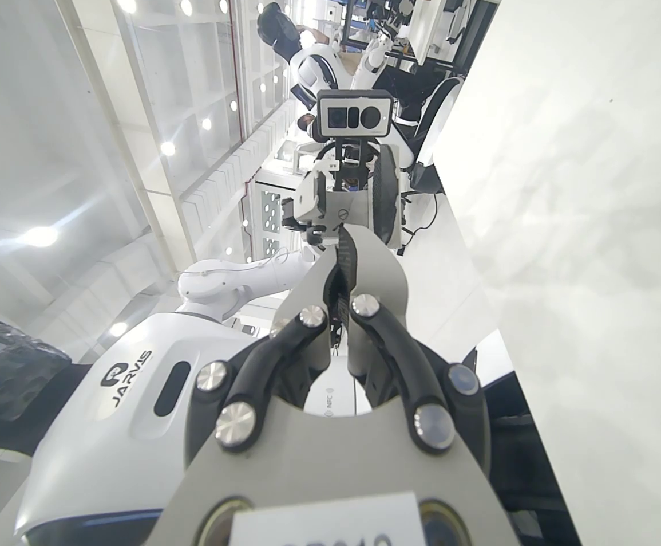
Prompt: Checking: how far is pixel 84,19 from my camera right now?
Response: ~8 feet

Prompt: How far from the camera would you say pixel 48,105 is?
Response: ~8 feet

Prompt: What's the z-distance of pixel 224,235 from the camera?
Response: ~18 feet

